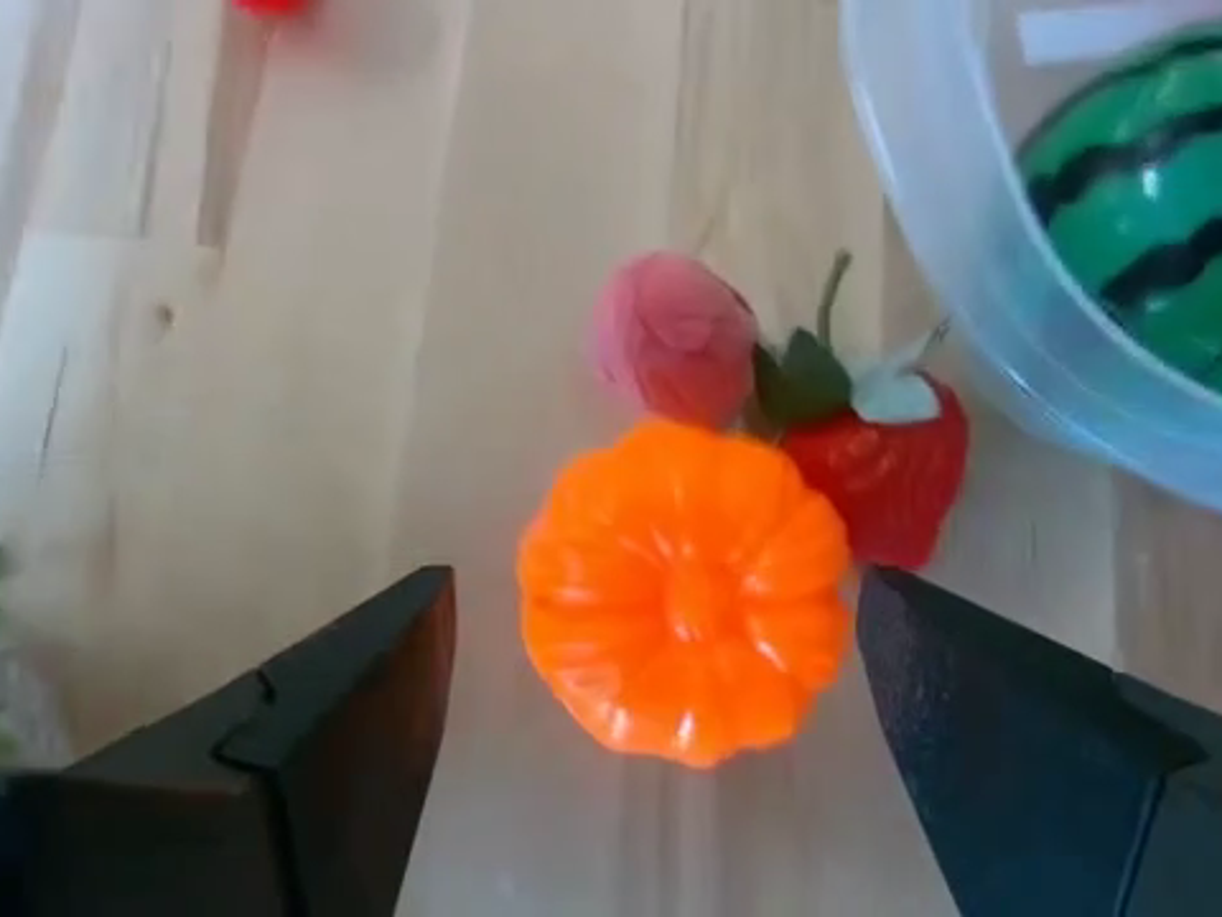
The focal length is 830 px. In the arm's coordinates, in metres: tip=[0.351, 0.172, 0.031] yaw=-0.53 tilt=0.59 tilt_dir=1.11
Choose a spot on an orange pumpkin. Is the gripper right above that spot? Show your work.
Orange pumpkin: at (686, 592)
Spot straight below the gripper: (673, 614)
Error right in the picture ≈ 0.002 m
Error up in the picture ≈ 0.003 m
Picture right, in the arm's axes = (cos(yaw), sin(yaw)) = (cos(-0.53), sin(-0.53)) = (0.863, -0.506)
Picture up, in the arm's axes = (-sin(yaw), cos(yaw)) = (0.506, 0.863)
Move = error right · picture right + error up · picture up = 0.002 · (0.863, -0.506) + 0.003 · (0.506, 0.863) = (0.003, 0.002) m
New position = tip + move = (0.351, 0.172) + (0.003, 0.002) = (0.354, 0.174) m
Length of the move = √(0.003² + 0.002²) = 0.004 m
Lined up (within 0.02 m)? 0.004 < 0.02, so yes
